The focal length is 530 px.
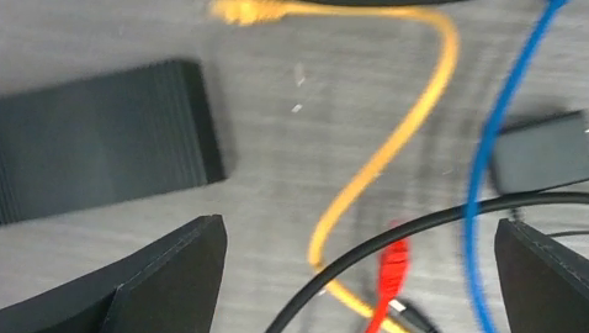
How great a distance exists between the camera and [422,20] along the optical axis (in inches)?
10.77

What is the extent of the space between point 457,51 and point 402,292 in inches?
5.29

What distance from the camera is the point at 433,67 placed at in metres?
0.275

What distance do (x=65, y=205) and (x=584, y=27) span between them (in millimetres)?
284

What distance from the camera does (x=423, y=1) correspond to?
0.267 metres

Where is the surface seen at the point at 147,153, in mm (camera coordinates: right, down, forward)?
(-72, -7, 279)

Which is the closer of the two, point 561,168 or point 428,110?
point 561,168

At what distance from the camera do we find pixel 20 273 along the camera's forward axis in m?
0.329

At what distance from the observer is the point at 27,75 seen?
31.7 cm

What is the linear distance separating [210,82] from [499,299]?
0.648ft

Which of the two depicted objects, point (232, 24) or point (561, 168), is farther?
point (232, 24)

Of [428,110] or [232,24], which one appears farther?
[232,24]

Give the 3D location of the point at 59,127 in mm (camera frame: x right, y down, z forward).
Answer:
(-117, -20, 286)

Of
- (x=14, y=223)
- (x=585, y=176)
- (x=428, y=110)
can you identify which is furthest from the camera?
(x=14, y=223)

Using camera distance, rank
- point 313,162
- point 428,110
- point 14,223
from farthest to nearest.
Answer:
point 14,223, point 313,162, point 428,110

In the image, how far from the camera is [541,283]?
103 mm

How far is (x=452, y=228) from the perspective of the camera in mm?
280

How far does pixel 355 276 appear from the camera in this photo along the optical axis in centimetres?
29.2

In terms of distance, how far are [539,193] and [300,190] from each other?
0.410 feet

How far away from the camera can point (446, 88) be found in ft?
0.899

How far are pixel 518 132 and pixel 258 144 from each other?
137mm

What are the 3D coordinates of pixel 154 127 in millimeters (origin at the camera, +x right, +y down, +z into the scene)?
(-68, -19, 277)

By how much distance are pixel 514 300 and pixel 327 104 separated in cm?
18.0
